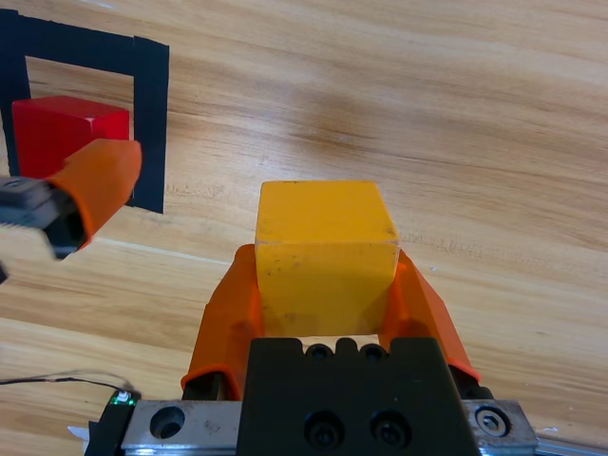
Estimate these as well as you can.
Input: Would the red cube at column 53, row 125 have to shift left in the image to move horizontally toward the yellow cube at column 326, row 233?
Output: No
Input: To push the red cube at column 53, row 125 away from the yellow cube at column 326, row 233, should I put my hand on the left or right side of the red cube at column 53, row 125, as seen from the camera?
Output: Right
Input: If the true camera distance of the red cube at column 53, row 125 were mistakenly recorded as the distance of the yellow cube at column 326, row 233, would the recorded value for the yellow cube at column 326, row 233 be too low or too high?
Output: Too high
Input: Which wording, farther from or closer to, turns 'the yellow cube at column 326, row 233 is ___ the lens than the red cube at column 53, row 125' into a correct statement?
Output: Closer to
